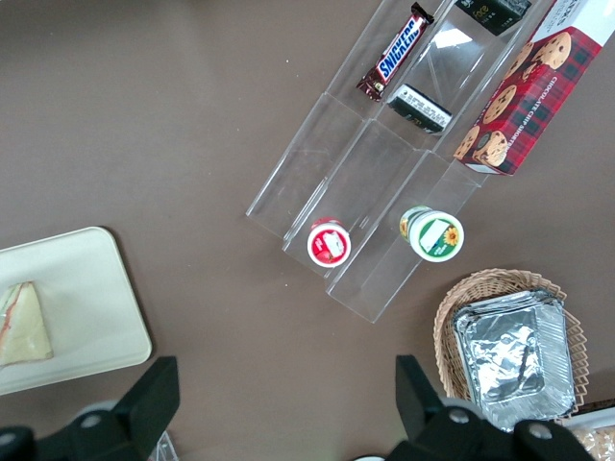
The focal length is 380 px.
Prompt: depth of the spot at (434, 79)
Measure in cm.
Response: 57.0 cm

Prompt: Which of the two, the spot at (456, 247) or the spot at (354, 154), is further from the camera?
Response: the spot at (354, 154)

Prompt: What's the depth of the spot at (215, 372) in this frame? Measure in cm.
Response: 66.8 cm

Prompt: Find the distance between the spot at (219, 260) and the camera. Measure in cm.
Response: 63.5 cm

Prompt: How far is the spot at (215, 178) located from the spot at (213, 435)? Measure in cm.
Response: 46.2 cm

